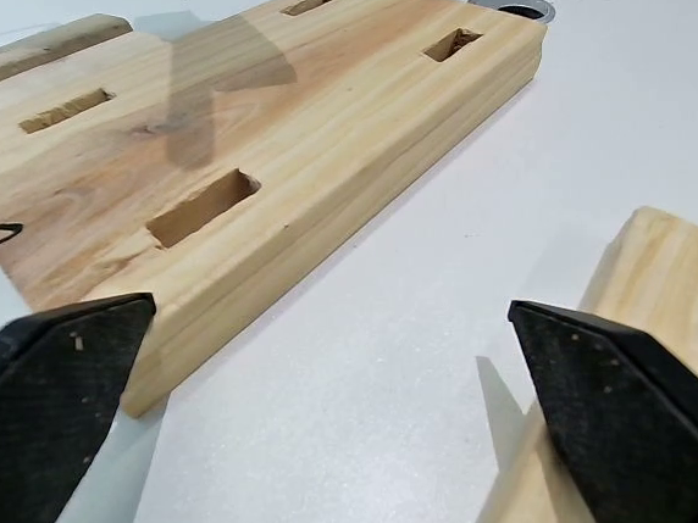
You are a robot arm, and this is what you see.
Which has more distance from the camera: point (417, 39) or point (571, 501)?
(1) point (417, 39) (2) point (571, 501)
1
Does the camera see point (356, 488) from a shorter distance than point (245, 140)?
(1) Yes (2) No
1
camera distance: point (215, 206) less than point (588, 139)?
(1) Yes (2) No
1
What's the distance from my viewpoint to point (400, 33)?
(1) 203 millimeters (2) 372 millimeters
1
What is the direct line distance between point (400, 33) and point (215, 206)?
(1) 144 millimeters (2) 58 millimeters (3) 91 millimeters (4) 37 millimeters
1
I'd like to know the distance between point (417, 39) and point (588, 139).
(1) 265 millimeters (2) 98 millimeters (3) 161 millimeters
2
